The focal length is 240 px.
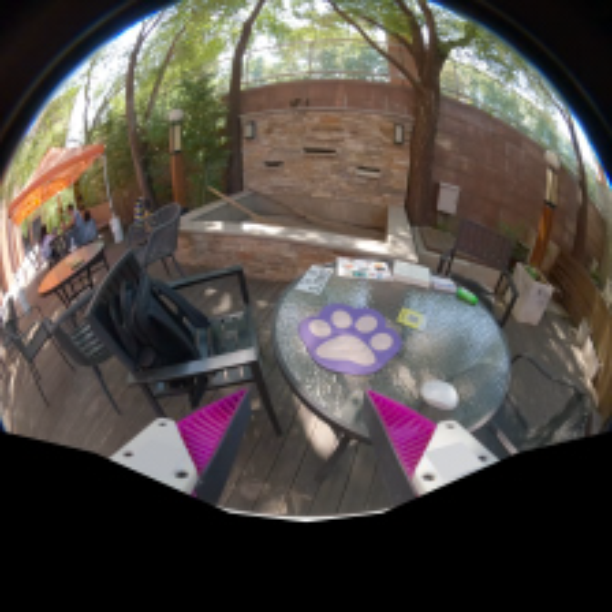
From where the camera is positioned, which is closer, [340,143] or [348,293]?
[348,293]

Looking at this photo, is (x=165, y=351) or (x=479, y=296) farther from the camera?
(x=479, y=296)

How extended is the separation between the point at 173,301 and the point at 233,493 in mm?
896

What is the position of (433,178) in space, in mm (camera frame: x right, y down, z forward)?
(1870, -1863, 2794)

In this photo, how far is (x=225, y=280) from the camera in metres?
2.229

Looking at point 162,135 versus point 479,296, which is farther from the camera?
point 162,135

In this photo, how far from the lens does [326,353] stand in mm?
577

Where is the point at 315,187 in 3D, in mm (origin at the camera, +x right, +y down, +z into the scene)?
(140, -1787, 3315)

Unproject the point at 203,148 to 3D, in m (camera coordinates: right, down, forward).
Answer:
(-1.526, -2.321, 2.732)

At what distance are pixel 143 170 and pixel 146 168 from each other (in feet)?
0.253

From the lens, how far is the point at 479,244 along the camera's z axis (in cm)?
139.0

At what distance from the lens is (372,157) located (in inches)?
109.18

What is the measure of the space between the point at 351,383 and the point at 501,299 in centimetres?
276.5

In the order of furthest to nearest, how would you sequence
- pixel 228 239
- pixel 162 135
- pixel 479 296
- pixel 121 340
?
pixel 162 135
pixel 228 239
pixel 479 296
pixel 121 340

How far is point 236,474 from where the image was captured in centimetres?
88.7

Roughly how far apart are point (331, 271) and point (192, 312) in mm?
570

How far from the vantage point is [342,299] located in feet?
2.507

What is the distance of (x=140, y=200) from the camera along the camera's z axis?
306.0cm

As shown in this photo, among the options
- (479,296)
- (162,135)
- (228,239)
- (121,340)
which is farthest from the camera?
(162,135)

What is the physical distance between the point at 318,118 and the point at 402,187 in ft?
5.154

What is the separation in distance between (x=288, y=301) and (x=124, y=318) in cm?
53.2

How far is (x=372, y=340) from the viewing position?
61.6 cm

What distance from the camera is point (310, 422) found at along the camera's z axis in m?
1.138
